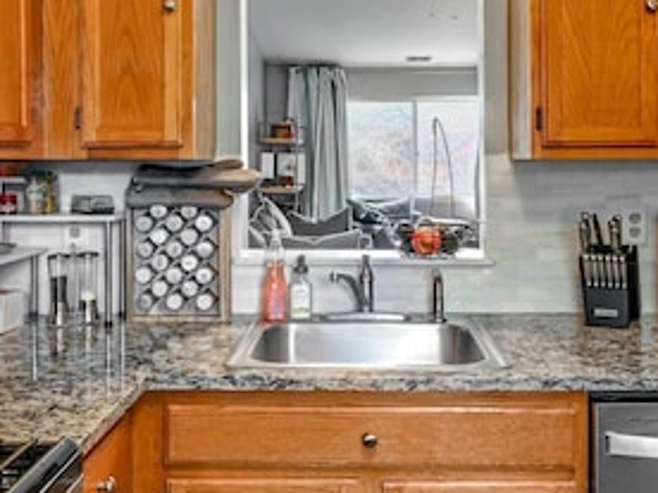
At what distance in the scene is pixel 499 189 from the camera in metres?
2.52

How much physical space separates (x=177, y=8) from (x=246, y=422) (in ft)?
3.55

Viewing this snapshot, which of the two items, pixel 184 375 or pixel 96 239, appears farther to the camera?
pixel 96 239

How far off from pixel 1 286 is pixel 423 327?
1.25m

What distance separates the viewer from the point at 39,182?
97.8 inches

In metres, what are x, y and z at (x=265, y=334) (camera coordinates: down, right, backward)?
(0.25, -0.18, -2.40)

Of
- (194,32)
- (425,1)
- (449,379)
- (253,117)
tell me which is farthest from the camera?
(425,1)

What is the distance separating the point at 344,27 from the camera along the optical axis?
3.25 metres

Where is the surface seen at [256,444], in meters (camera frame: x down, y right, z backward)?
(0.44, -0.16, -1.91)

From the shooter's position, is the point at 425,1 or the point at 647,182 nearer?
the point at 647,182

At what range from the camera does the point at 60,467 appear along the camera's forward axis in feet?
4.64

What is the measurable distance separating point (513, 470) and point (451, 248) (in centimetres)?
86

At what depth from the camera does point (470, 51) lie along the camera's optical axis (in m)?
3.38

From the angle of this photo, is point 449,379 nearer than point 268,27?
Yes

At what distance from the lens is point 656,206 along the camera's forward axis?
2.50m

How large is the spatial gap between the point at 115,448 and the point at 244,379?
0.30m

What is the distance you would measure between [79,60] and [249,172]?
57cm

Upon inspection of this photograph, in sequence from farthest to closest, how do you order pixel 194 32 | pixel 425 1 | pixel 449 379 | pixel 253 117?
pixel 425 1 > pixel 253 117 > pixel 194 32 > pixel 449 379

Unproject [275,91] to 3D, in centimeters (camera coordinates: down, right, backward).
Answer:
(-57, -19, -295)

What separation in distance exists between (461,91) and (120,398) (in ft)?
6.84

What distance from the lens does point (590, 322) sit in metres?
2.34

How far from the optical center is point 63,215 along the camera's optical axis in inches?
95.8

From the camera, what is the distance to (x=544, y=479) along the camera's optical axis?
6.15 ft
